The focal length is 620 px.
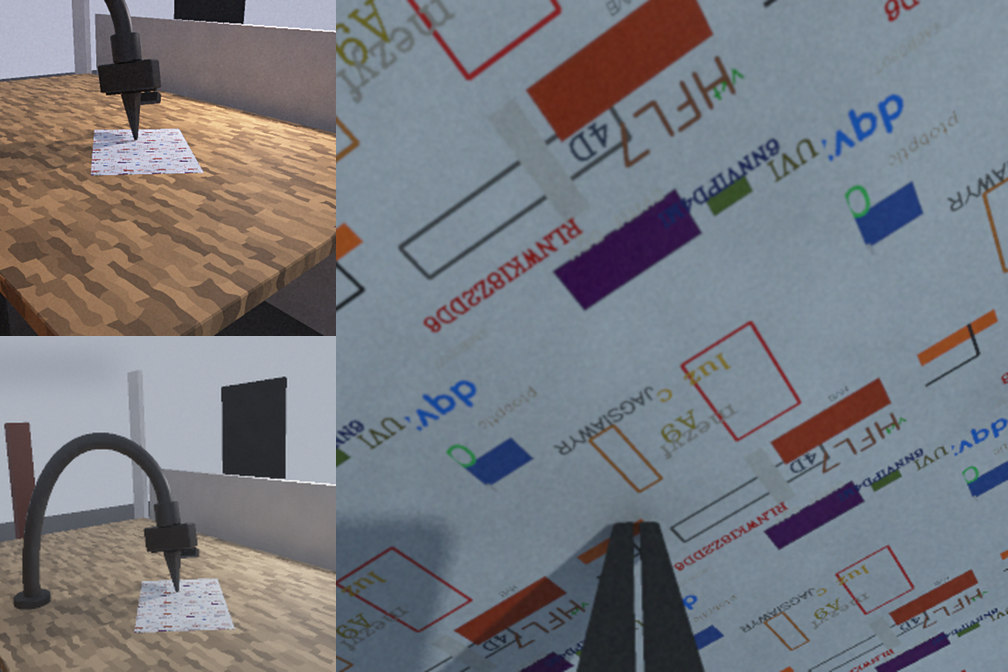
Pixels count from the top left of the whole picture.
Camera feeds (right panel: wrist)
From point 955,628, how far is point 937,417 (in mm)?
68

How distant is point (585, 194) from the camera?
0.07 m

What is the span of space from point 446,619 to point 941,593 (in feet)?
0.33

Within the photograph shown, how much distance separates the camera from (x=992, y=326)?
0.10 m

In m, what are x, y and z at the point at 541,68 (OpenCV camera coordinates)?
(-0.013, -0.027, 0.061)

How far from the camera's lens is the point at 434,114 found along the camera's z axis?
60 mm

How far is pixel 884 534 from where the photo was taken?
117 millimetres

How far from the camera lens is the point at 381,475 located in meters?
0.08

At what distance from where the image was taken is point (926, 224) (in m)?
0.08

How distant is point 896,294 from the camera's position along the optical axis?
0.287 feet

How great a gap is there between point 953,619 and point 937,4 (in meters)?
0.13

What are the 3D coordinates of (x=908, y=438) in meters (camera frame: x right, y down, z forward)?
(0.039, 0.017, 0.104)

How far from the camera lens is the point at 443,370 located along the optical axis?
76mm

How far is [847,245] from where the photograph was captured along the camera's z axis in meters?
0.08

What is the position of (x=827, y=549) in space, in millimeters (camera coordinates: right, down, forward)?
(28, 39, 115)
